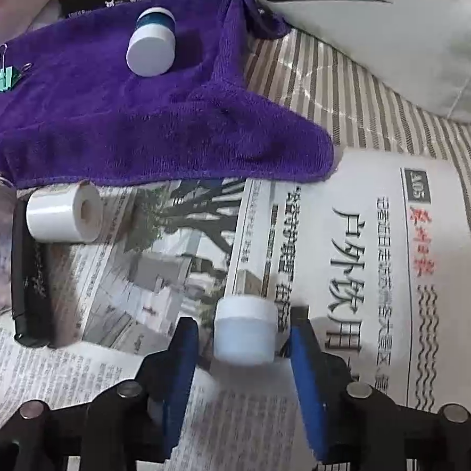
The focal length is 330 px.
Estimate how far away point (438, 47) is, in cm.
14.9
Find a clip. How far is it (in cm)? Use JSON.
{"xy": [3, 79], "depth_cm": 24.2}
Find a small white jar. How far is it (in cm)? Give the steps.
Location: (244, 329)
Edges: (245, 295), (245, 366)
Span in pixels = 366 - 295 = 71 px
Physical span ≈ 2.4 cm
Distance from the camera = focal length * physical span / span in pixels = 330 * 2.4 / 71 = 11.2 cm
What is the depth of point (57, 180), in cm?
17.4
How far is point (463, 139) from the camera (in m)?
0.182
